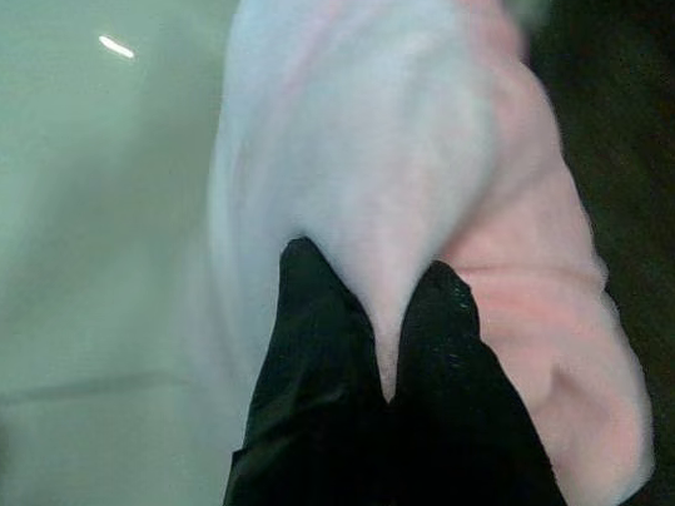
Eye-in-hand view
What distance is the spot at (257, 396) from the camera at? No need to be exact.

I'd estimate 7 cm.

What distance is the spot at (391, 241) from the camera at? No need to be exact.

I'd estimate 8 cm.

What distance is the spot at (405, 262) from the camera at? No need to be exact.

I'd estimate 8 cm.

What distance is the spot at (618, 405) from the camera at? No need to be exact.

I'd estimate 9 cm.

What distance is the spot at (621, 445) from the camera at? No need to be exact.

I'd estimate 9 cm.

